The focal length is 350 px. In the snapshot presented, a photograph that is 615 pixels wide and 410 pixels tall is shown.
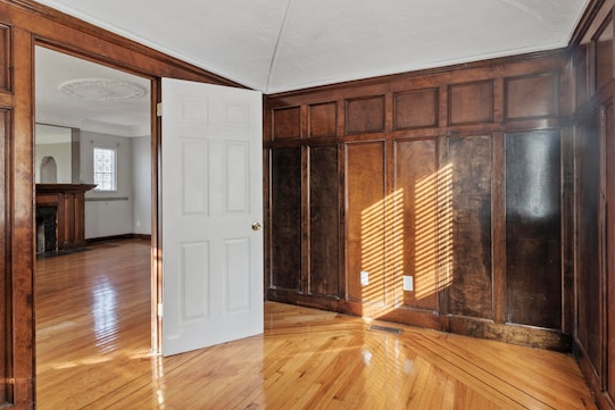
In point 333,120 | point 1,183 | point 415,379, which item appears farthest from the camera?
point 333,120

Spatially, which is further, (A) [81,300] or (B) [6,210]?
(A) [81,300]

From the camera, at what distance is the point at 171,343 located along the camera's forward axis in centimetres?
268

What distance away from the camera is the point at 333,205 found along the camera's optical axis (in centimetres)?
341

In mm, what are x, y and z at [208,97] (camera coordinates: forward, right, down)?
(2743, -764, -842)

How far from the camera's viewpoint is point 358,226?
3290 millimetres

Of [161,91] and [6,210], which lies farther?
[161,91]

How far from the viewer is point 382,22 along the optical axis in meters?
2.39

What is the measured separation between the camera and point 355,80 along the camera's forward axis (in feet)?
10.5

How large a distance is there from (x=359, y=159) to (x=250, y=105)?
110 centimetres

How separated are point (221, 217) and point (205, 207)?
15cm

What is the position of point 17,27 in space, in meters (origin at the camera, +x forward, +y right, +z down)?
(1.89, -1.52, -0.93)

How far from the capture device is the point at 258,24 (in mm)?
2470

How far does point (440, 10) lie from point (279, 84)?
5.70ft

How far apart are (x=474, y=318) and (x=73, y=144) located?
8062 mm

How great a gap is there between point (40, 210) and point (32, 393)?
6.08 metres

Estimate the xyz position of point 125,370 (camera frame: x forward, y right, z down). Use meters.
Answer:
(2.49, -1.22, 1.12)

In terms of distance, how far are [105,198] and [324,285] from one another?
265 inches

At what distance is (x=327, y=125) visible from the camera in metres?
3.42

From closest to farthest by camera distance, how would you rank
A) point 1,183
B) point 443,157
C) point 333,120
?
point 1,183
point 443,157
point 333,120

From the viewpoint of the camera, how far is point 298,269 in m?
3.66

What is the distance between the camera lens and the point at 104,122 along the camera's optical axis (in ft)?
25.7

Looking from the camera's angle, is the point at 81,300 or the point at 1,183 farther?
the point at 81,300
